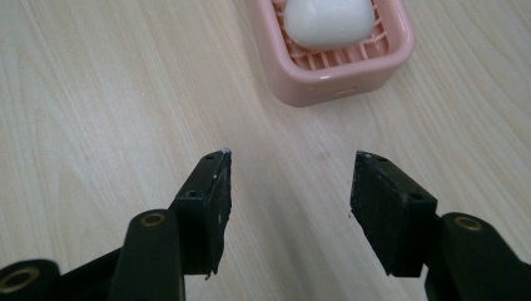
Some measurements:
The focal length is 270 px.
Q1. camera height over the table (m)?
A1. 0.168 metres

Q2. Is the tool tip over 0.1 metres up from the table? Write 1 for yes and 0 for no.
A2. 0

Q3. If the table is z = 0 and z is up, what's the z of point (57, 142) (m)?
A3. 0.000 metres

